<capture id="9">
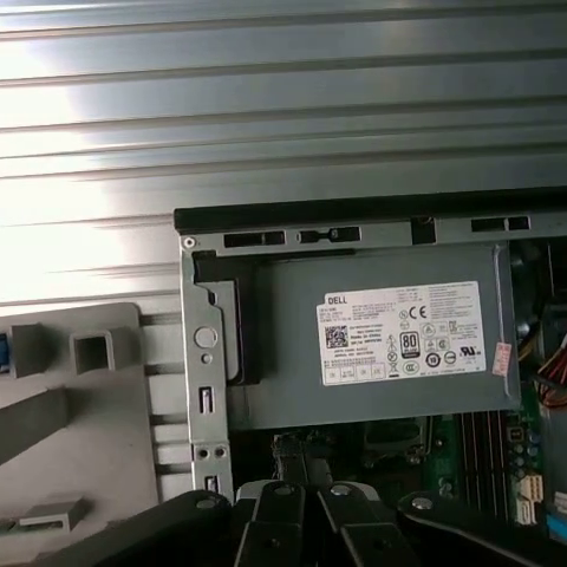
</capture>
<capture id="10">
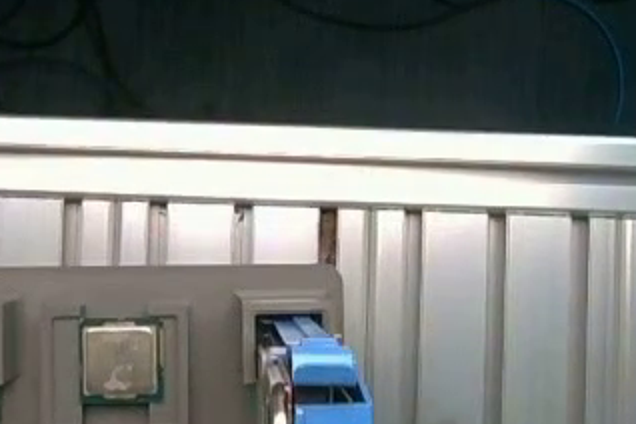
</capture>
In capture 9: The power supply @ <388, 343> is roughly 8 cm across.
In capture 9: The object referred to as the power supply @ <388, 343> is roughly 12 cm long.
